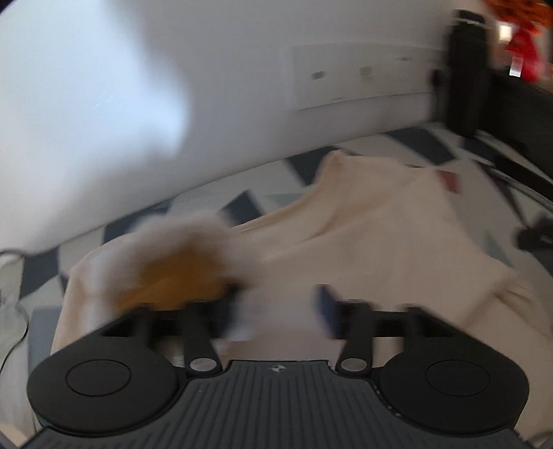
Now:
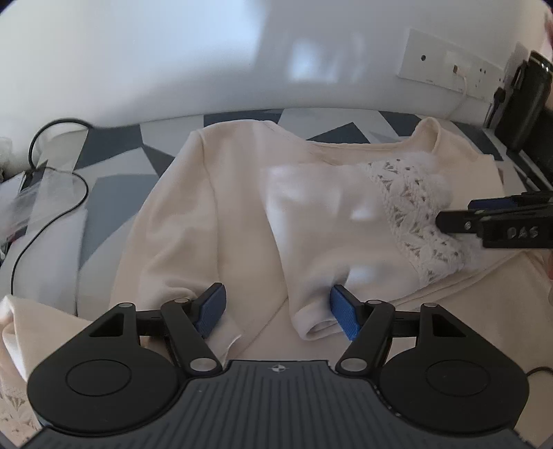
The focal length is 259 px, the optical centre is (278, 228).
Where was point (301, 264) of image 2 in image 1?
hidden
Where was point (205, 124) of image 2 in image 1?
[103, 240]
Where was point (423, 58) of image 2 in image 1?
[319, 75]
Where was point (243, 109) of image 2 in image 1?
[139, 209]
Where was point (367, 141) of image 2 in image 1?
[261, 212]
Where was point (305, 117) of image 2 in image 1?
[195, 201]
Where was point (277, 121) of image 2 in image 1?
[164, 215]
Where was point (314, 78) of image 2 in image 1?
[196, 152]
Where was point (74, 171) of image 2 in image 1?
[19, 301]
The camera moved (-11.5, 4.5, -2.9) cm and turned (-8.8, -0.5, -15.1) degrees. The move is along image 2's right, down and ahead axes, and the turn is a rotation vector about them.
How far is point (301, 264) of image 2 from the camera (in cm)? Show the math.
Same point in image 1: hidden, so can't triangulate
Estimated depth: about 14.9 cm
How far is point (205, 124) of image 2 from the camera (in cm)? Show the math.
Same point in image 1: (103, 240)
Lens distortion: too large to triangulate
Estimated depth: about 29.9 cm
